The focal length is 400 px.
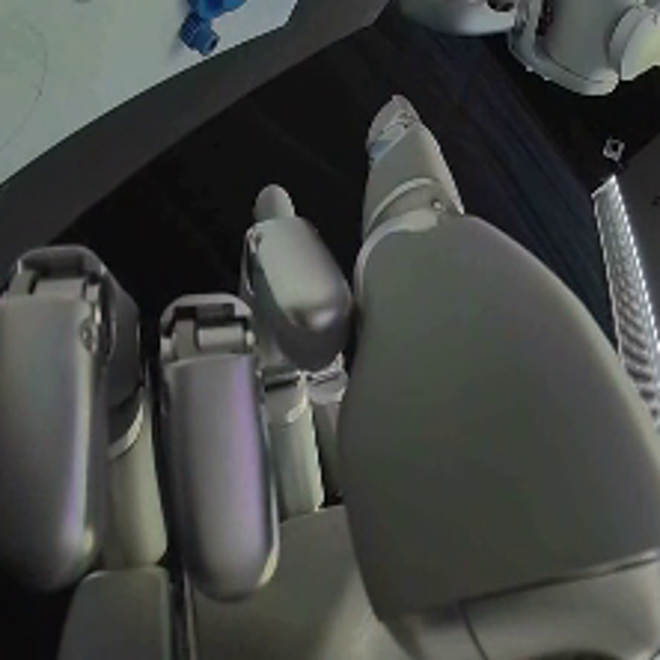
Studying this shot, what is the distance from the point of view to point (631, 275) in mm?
1773

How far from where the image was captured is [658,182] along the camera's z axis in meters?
1.83

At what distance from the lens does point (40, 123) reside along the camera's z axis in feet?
0.57

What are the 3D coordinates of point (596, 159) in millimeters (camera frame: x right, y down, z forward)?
(1955, -984, 2406)

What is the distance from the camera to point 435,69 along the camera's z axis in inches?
62.85

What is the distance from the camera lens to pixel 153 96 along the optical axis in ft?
0.90

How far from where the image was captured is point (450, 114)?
154.5 centimetres

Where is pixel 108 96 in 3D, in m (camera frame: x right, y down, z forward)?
(-0.141, -0.110, 0.213)

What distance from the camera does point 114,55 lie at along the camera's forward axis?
0.624ft

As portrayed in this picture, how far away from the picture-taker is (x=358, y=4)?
0.54 m

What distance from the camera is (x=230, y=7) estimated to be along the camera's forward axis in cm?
22.1
